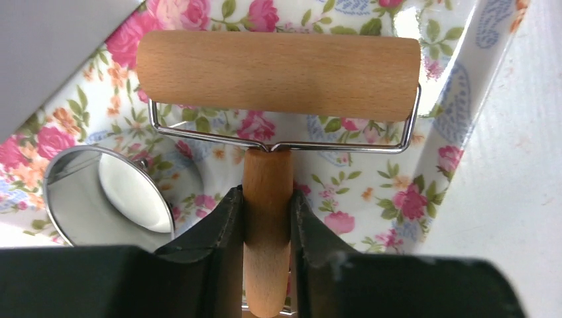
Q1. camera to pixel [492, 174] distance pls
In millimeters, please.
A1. 134 millimeters

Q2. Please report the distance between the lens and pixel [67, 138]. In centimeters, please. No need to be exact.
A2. 17 centimeters

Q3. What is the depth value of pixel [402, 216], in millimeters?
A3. 144 millimeters

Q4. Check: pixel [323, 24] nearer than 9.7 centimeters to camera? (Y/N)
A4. N

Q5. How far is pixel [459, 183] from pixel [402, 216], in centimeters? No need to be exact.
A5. 3 centimeters

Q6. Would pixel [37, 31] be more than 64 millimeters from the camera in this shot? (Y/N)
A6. Y

